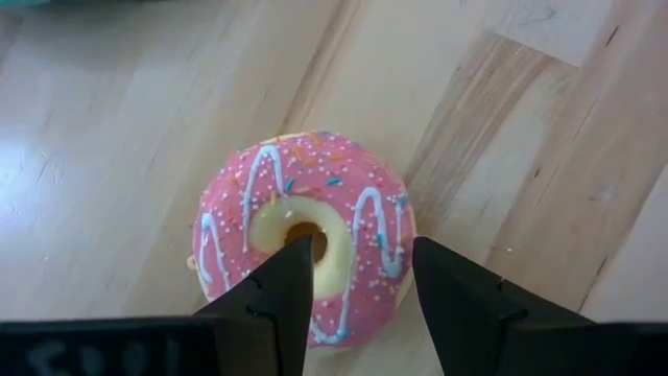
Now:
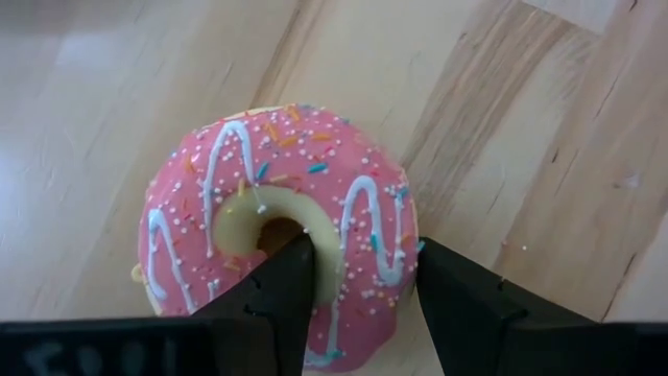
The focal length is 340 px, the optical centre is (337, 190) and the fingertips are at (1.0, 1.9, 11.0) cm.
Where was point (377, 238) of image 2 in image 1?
[382, 237]
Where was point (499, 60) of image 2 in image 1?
[490, 89]
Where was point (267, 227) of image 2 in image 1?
[292, 229]
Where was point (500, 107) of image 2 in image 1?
[490, 129]
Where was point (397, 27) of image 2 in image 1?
[402, 62]
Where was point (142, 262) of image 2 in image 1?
[195, 254]
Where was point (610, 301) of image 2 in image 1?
[584, 296]
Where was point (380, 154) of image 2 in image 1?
[384, 170]
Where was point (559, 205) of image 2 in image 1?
[541, 214]
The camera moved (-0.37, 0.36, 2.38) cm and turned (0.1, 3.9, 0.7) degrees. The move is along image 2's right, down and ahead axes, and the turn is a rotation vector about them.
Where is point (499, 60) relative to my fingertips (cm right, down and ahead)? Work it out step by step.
Same point in image 1: (490, 89)
Lens distortion: small
Corrected for the turn = (490, 89) rotated by (-0.1, -3.9, -0.7) degrees = (462, 91)
Disparity in x = 462 − 499 = -37 px
Pixels from centre = 462 − 337 = 125 px
Depth = (focal length × move right − pixels from centre × move ahead) ÷ disparity = (340 × (-0.37) − 125 × 2.38) ÷ (-37) = (-125.8 − 297.5) ÷ (-37) = -423.3 ÷ (-37) = 11.4 cm
Right of the camera ≈ 5.6 cm
Down from the camera ≈ -4.5 cm
Offset = (right, down, depth) − fingertips = (5.6, -4.5, 11.4) − (1.0, 1.9, 11.0) = (4.6, -6.4, 0.4) cm
Between the fingers? no
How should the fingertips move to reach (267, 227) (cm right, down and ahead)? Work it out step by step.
Same point in image 1: (292, 229)
Lens distortion: small
Corrected for the turn = (292, 229) rotated by (-0.1, -3.9, -0.7) degrees = (269, 231)
Disparity in y = 231 − 227 = 4 px, too small to triangulate
Depth by eye ≈ 9.5 cm
Right of the camera = (x − centre x) × depth ÷ focal length = (267 − 337) × 9.5 ÷ 340 = -2.0 cm
Down from the camera = (y − centre y) × depth ÷ focal length = (227 − 190) × 9.5 ÷ 340 = 1.0 cm
Offset = (right, down, depth) − fingertips = (-2.0, 1.0, 9.5) − (1.0, 1.9, 11.0) = (-3.0, -0.9, -1.5) cm
Between the fingers? maybe
